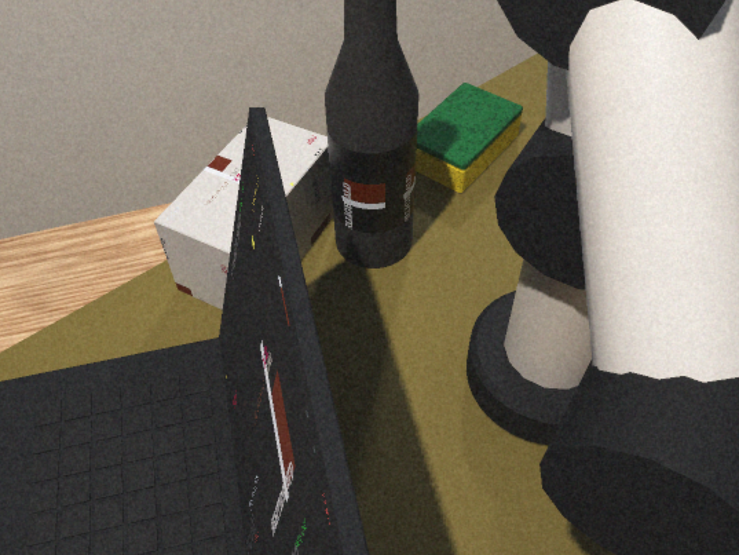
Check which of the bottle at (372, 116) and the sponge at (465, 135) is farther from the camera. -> The sponge.
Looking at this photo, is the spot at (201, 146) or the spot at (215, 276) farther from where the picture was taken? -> The spot at (201, 146).
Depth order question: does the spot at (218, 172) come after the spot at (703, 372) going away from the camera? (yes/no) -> Yes.
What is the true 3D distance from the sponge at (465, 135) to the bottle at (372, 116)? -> 17.4 cm.
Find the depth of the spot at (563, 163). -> 29.7 cm.
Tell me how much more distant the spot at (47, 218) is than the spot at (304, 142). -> 41.3 cm.
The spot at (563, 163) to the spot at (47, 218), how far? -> 81.4 cm.
